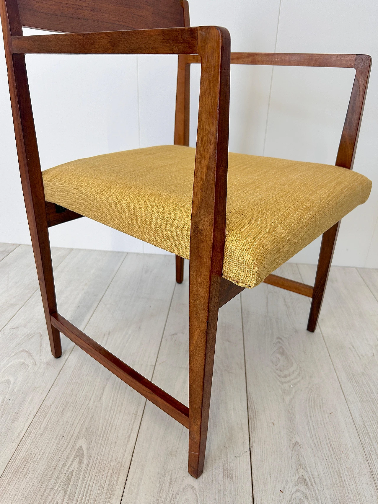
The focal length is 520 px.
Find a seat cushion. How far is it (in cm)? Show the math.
Location: (252, 203)
Opposite edges: (45, 188), (360, 203)
Span in pixels = √((360 - 45)² + (203 - 188)²) = 315 px
Physical span ≈ 58.1 cm
Distance = focal length × physical span / span in pixels = 520 × 58.1 / 315 = 95.9 cm
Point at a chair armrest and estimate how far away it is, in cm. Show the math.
Location: (110, 42)
Opposite edges: (12, 45), (196, 39)
Span in pixels = √((196 - 12)² + (45 - 39)²) = 184 px
Physical span ≈ 28.9 cm
Distance = focal length × physical span / span in pixels = 520 × 28.9 / 184 = 81.7 cm
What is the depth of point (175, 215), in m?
0.87
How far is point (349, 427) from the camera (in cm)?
115.8
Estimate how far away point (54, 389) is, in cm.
123.5
